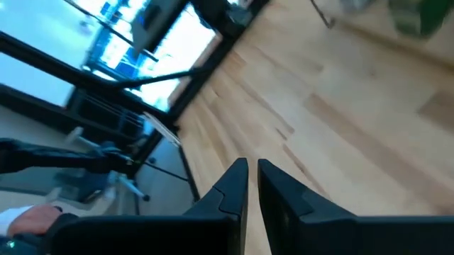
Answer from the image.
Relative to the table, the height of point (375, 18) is 4.4 cm.
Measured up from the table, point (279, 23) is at 0.0 cm.
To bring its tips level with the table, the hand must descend 28.2 cm.
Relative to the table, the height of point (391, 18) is 4.4 cm.
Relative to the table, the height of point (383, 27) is 4.3 cm.
